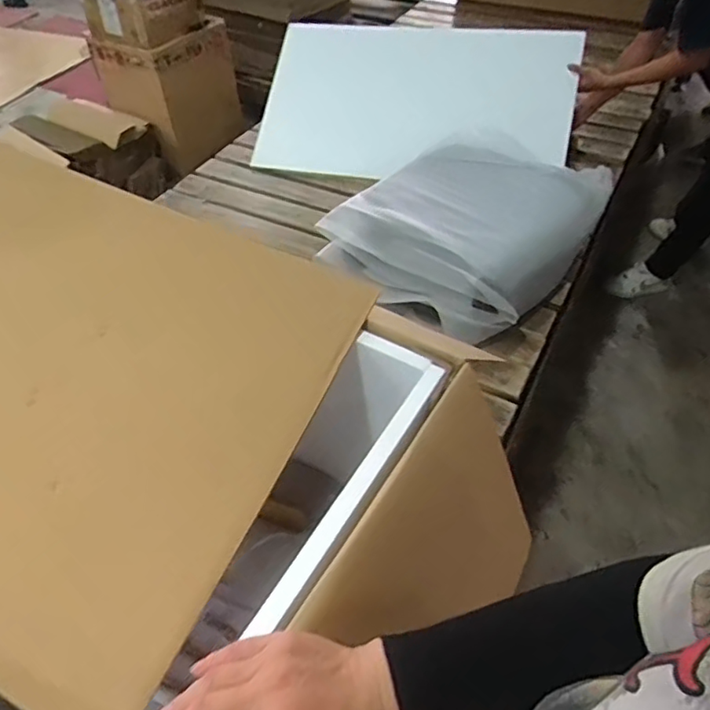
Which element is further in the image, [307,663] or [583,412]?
[583,412]

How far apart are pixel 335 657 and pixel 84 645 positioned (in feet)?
0.870

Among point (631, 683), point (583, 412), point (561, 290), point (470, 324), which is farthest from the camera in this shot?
point (583, 412)

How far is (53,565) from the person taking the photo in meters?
0.568

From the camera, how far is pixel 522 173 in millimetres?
1387

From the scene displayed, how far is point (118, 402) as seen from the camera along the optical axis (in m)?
0.666

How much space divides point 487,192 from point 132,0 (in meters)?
1.875

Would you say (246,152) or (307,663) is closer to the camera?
(307,663)

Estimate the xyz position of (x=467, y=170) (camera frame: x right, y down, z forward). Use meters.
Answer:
(0.269, -0.442, 1.399)

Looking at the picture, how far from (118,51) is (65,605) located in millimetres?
2575

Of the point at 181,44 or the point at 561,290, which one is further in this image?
the point at 181,44

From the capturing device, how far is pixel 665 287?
2249 mm

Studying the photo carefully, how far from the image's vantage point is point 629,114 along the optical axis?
2.063m

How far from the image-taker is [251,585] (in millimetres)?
829

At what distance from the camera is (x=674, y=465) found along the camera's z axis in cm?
180.4

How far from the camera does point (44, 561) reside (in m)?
0.568

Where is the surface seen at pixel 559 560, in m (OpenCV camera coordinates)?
(0.529, 0.531, 1.539)

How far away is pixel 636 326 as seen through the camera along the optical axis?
86.34 inches

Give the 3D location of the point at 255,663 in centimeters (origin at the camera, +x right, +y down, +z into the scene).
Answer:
(-6.8, 21.0, 40.2)

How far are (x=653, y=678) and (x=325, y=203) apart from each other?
58.98 inches

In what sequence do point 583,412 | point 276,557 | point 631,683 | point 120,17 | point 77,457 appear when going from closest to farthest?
point 631,683 < point 77,457 < point 276,557 < point 583,412 < point 120,17

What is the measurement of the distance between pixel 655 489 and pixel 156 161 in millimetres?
2396

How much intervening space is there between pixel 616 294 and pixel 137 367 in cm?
192.9
